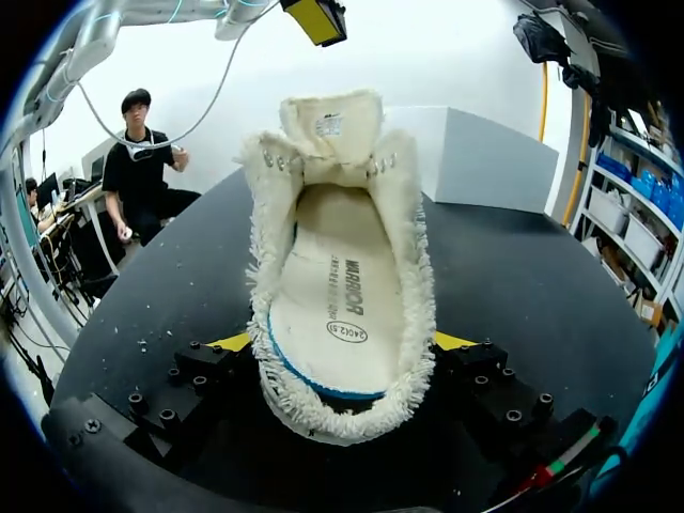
Q1. depth from camera for the point at (253, 144)
Give it in m.
A1. Roughly 0.099m

Q2. What distance separates the cream tongue near (330, 123) from the camera? Give it in m.
A2. Roughly 0.154m

Q3. How far is the cream tongue near (330, 123) from the pale printed insole near (337, 299)? Give it in m.
A3. Roughly 0.132m

Q4. i need the depth for the pale printed insole near (337, 299)
Give it in m.
A4. Roughly 0.104m

Q5. what is distance of the point at (271, 320) to the camera
Give it in m.
A5. Roughly 0.077m

Q6. When you look at this picture and think about how far things are from the camera, which would you say is nearer, the point at (321, 205) or the point at (292, 258)?
A6. The point at (292, 258)

